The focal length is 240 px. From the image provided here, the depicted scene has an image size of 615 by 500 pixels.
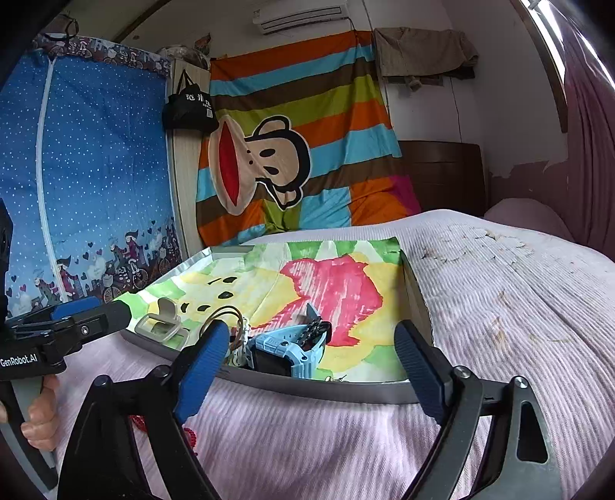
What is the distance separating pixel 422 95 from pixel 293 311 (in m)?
1.74

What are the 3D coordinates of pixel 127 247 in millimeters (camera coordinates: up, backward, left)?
(49, -784, 769)

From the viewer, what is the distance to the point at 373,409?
13.5cm

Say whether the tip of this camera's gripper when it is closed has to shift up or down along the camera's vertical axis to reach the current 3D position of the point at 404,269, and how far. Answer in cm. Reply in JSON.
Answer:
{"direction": "up", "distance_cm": 2.3}

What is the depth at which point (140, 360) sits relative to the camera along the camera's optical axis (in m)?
0.19

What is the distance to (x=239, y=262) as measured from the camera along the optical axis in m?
0.40

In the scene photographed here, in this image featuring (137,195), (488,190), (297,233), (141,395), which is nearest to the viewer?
(141,395)

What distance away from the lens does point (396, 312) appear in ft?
0.81

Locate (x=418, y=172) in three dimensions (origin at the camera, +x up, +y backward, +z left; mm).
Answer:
(567, -1360, -716)

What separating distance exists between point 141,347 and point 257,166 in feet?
4.32

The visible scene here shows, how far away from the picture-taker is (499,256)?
0.830 feet

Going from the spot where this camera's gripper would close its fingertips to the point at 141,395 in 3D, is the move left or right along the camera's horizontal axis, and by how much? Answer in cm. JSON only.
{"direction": "left", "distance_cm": 5.5}

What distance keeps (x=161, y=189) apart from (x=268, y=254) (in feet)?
3.21

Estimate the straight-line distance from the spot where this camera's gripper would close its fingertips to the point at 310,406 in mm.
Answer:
70

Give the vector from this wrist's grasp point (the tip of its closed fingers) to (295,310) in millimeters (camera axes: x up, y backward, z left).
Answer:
(-24, -146, 17)

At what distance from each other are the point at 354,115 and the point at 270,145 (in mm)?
577

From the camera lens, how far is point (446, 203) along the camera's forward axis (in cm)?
135.4

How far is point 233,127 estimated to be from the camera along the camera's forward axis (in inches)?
51.91

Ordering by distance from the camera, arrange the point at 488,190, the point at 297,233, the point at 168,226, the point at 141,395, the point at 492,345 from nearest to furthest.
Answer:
1. the point at 141,395
2. the point at 492,345
3. the point at 297,233
4. the point at 168,226
5. the point at 488,190

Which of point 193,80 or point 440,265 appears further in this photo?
point 193,80

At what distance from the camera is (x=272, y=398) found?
15.4 centimetres

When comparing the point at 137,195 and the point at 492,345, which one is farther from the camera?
the point at 137,195

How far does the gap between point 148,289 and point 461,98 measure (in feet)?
6.48

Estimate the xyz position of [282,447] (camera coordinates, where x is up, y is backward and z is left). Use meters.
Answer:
(-0.121, -0.115, 0.017)

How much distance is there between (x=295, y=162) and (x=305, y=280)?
48.88 inches

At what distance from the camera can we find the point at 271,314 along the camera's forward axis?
0.27m

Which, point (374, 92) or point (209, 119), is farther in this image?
point (374, 92)
